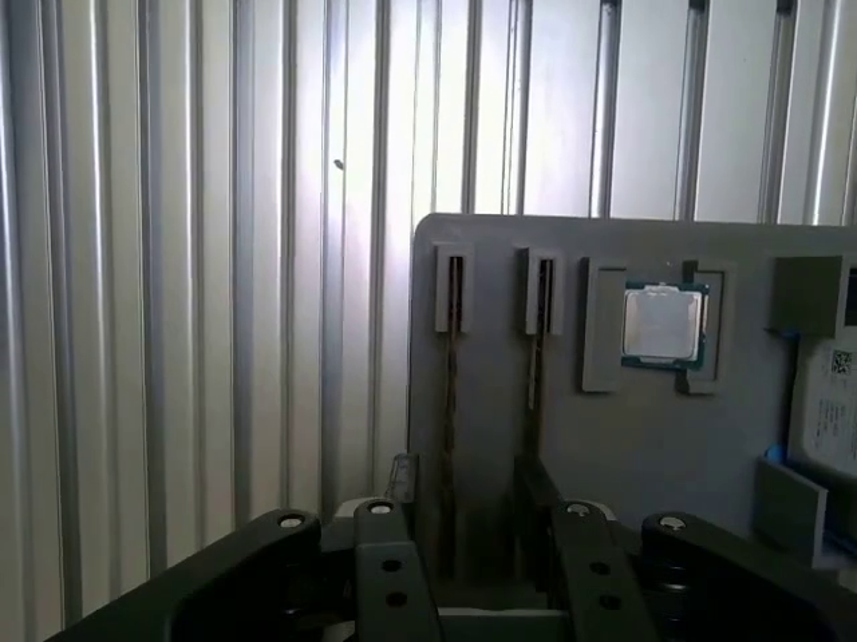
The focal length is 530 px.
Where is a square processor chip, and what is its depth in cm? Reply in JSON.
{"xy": [662, 313], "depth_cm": 22.6}
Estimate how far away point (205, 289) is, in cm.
23.5
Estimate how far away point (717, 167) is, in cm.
23.6
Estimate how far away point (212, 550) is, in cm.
9.4
